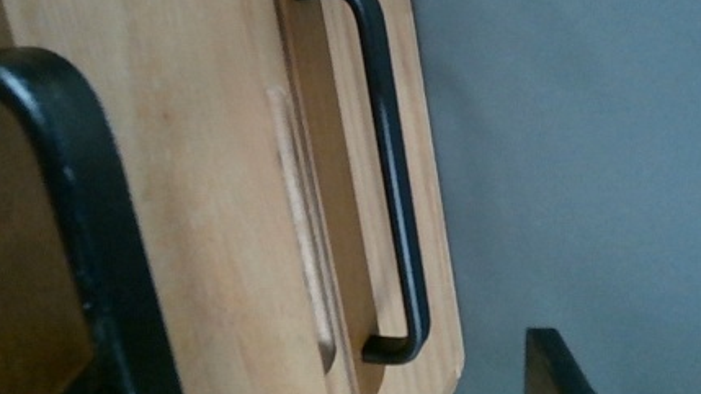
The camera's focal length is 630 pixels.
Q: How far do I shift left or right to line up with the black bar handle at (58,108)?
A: Left 4.5 cm.
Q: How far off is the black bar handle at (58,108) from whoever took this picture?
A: 10.9 cm.
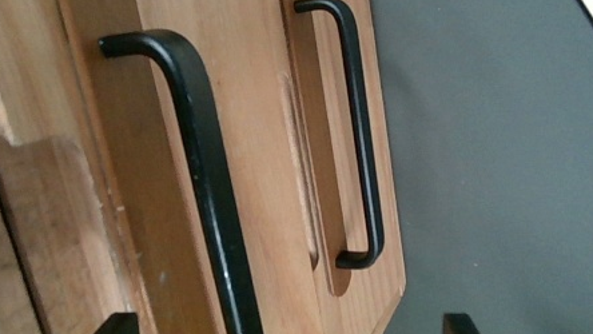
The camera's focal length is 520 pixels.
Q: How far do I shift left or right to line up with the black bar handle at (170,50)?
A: Left 3.5 cm.
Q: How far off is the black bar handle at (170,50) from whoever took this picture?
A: 15.7 cm.
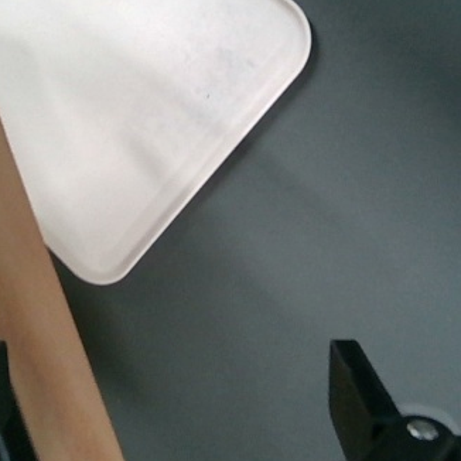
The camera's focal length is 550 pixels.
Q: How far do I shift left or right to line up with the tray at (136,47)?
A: Left 3.8 cm.
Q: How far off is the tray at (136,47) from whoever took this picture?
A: 41.7 cm.
